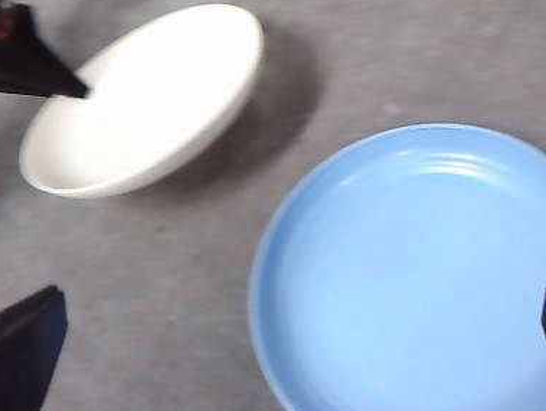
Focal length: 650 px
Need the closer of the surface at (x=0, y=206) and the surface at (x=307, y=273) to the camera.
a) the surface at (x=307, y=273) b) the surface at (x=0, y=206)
a
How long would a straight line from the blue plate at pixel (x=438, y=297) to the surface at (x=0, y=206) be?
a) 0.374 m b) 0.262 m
a
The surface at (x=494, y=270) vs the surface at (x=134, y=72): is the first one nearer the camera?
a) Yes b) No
a
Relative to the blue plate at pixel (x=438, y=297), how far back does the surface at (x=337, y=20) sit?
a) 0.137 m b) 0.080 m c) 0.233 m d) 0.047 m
a
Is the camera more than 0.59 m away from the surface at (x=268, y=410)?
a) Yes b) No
b
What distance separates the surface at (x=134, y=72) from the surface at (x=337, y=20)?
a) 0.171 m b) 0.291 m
a
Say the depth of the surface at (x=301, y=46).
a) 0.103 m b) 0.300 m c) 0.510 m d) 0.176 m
c
